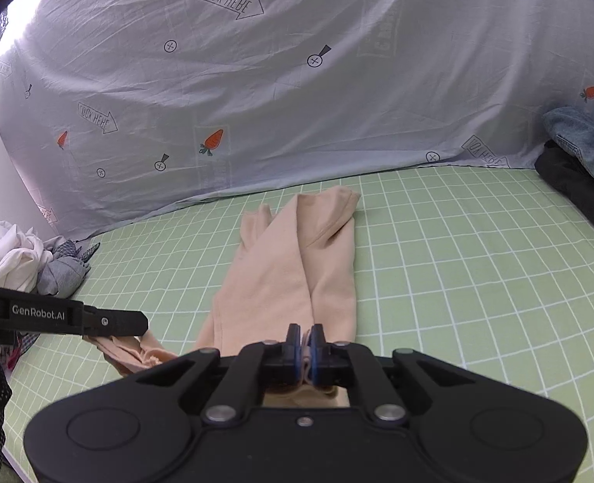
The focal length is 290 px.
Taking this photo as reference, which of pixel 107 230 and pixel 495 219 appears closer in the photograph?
pixel 495 219

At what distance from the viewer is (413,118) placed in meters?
0.492

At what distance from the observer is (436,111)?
46.8cm

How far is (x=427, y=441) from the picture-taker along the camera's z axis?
0.135 feet

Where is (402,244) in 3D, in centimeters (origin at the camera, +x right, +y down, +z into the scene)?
(13.9, 0.3, 36.2)

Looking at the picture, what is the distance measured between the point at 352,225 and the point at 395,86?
30.3 centimetres

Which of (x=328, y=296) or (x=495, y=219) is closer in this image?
(x=328, y=296)

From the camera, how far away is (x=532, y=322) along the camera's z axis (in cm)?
21.3

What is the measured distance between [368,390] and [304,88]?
53.8 centimetres

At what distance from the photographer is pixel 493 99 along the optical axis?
0.400 m

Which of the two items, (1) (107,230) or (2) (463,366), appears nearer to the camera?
(2) (463,366)

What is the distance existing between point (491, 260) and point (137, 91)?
69.8 cm

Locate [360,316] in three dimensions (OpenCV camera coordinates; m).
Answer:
(0.067, 0.079, 0.290)

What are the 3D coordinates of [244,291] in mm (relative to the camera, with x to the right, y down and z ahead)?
(-59, 56, 314)

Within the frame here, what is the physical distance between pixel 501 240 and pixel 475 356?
0.607 feet

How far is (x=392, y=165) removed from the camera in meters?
0.534

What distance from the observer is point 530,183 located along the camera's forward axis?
39.9cm

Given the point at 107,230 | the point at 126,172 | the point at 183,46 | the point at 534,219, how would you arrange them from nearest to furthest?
the point at 534,219
the point at 183,46
the point at 126,172
the point at 107,230

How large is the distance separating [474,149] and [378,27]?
302 mm

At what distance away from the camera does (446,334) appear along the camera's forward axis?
0.794 feet

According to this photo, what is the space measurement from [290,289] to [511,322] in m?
0.237

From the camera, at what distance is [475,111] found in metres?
0.434

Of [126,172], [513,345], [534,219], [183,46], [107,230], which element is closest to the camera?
[513,345]
